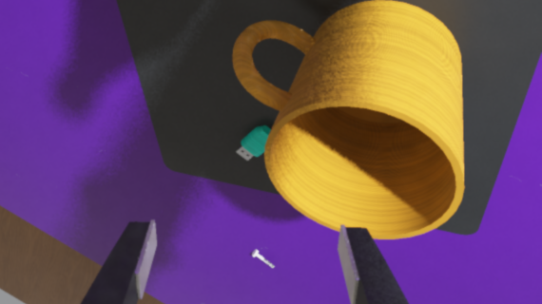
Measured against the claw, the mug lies right.
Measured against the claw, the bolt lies right.
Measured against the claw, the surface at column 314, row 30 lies right.
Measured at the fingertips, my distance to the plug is 23.1 cm.
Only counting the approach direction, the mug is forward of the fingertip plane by 15.9 cm.
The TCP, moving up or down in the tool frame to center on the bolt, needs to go 25.6 cm down.
